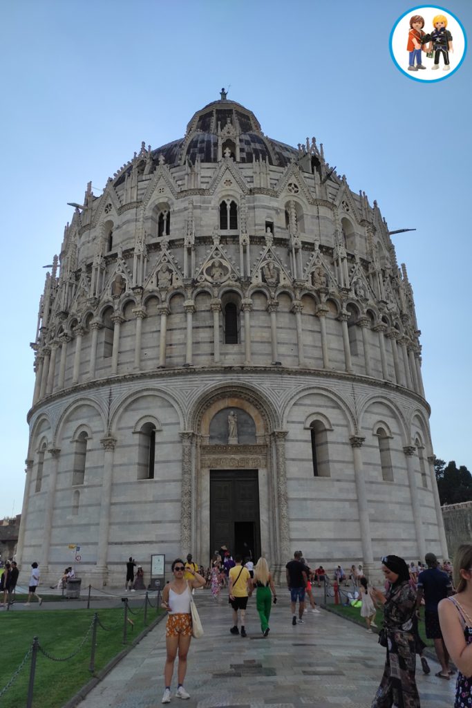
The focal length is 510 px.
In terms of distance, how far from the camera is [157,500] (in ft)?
76.6

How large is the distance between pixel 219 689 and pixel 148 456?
1803cm

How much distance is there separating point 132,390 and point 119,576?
27.8 ft

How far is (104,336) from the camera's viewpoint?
92.4ft

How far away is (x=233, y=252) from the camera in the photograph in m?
27.6

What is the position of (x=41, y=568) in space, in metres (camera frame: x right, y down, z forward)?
(-9.51, 10.47, 25.02)

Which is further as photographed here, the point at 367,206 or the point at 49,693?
the point at 367,206

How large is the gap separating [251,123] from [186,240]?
19940 mm

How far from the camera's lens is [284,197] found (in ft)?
97.2

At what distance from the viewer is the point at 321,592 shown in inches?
829

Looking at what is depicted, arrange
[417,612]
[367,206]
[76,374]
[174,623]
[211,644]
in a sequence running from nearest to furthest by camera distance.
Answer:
[417,612]
[174,623]
[211,644]
[76,374]
[367,206]

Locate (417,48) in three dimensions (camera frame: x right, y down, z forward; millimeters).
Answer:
(5945, -9980, 16766)

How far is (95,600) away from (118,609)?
12.3ft

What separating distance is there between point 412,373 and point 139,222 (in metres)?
18.9

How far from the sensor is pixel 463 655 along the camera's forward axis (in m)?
3.32

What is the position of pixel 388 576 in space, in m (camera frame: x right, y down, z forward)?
(1.81, 2.63, 6.07)

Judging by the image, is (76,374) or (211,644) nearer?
(211,644)

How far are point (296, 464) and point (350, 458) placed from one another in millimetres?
3030

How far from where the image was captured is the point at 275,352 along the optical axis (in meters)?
25.3

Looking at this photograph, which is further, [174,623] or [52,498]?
[52,498]

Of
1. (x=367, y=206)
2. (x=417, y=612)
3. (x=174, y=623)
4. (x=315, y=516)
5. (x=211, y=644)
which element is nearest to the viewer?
(x=417, y=612)

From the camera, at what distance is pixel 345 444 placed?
2519cm

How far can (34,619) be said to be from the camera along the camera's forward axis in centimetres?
1448
